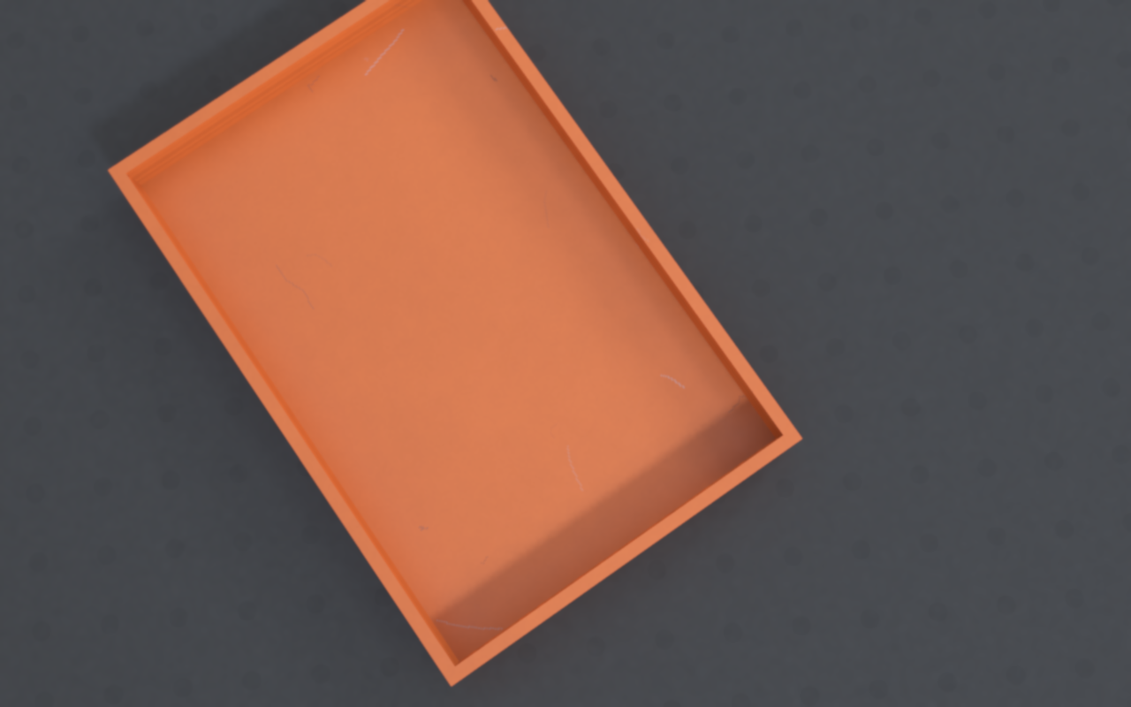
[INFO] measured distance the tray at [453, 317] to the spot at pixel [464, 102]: 38 millimetres
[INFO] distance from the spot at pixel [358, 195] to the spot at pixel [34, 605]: 89 millimetres
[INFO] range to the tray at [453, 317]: 222 millimetres
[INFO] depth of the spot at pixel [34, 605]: 219 millimetres
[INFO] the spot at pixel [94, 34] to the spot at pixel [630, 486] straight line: 126 millimetres
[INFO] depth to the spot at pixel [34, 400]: 223 millimetres
